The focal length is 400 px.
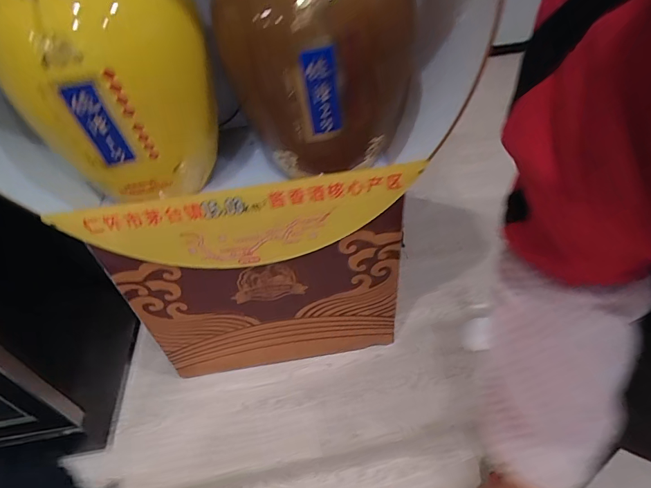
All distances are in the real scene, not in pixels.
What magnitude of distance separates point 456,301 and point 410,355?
21.7 centimetres

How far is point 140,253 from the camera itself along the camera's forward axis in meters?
0.699

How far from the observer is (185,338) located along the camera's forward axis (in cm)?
90.5

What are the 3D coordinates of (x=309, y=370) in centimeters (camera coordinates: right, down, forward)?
(-4.1, 32.1, 101.6)

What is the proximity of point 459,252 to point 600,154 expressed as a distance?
44.97 inches

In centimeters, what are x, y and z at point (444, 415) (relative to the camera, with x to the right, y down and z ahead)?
(26.9, 38.6, 90.2)

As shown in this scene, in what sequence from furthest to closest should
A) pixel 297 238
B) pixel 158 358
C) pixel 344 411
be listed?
pixel 158 358, pixel 344 411, pixel 297 238

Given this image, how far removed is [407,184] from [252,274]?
1.128 feet

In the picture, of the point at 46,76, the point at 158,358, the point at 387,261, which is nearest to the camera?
the point at 46,76

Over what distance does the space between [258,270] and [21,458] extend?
0.710 meters

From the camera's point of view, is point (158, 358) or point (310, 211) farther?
point (158, 358)

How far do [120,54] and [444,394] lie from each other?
0.924 metres

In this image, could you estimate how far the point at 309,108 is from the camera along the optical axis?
0.547m

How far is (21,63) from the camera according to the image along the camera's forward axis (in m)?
0.538

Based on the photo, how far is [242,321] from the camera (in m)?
0.893

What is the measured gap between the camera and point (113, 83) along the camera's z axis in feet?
1.635

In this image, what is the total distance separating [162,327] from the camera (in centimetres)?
87.2

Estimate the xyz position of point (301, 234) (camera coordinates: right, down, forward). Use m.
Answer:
(-0.042, -0.017, 0.717)

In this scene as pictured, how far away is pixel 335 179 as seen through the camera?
2.126ft

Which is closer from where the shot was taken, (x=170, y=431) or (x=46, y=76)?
(x=46, y=76)

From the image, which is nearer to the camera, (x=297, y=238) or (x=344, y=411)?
(x=297, y=238)

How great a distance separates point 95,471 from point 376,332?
2.324ft

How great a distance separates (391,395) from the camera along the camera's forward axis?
0.952 m
